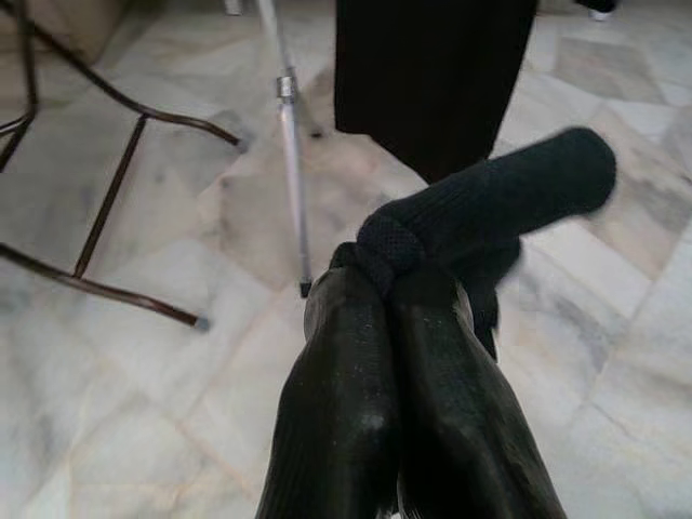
(1) Could you estimate how far the spot at (248, 421) is from the camera? In mm, please. Digits only.
Solution: 717
(2) Does the spot at (573, 335) appear deeper in the image than the spot at (443, 324)?
Solution: yes
(3) Which one is deeper in the image, the spot at (165, 304) or the spot at (262, 268)?
Solution: spot at (262, 268)
(4) Depth-wise, how much farther is the spot at (142, 257) than the spot at (167, 311)? In mm, please. Digits only.
Solution: 145
(5) The spot at (167, 311) is how far from the spot at (573, 335)? In mm, please. Digits only.
Solution: 724
